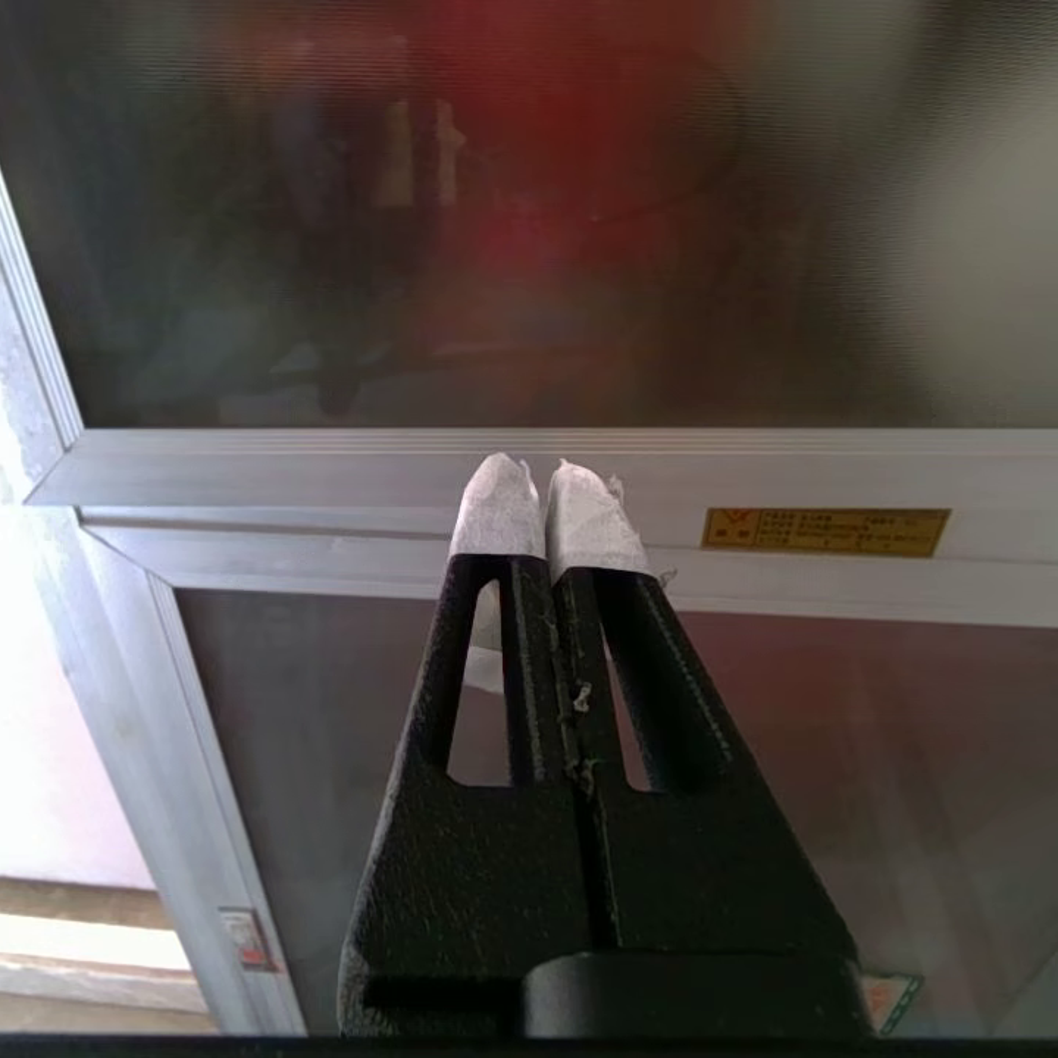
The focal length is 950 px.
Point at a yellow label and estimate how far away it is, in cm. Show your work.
Pixel: (830, 531)
Edge pixels: (704, 528), (941, 533)
Size in the image = √((941 - 704)² + (533 - 528)²) = 237 px
True size ≈ 8.7 cm
Depth = focal length × true size / size in the image = 950 × 8.7 / 237 = 34.9 cm
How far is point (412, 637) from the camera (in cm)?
42.5
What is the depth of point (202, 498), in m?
0.387
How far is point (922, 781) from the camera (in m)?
0.456
